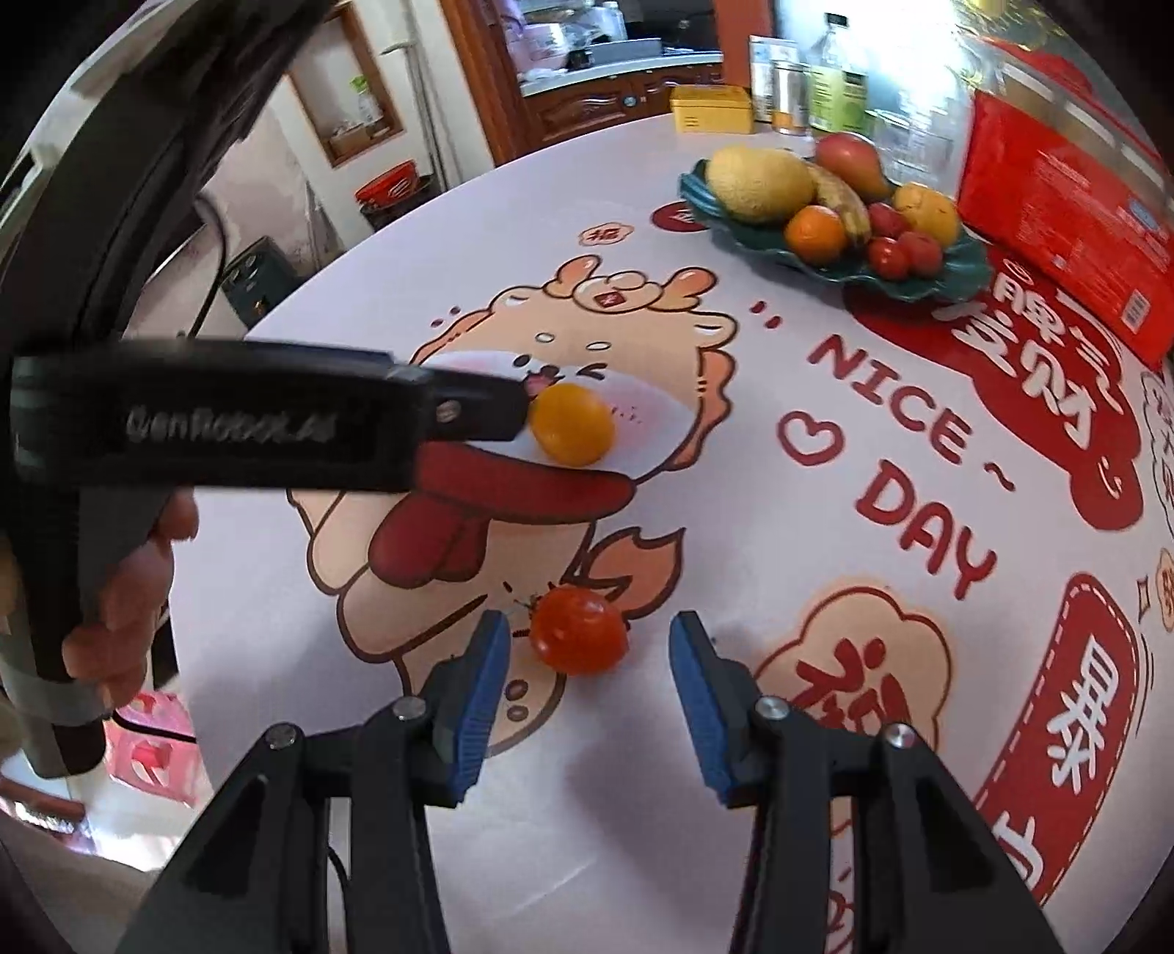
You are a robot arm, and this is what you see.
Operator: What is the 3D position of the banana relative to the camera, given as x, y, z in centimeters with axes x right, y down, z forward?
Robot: (16.5, -20.9, 21.3)
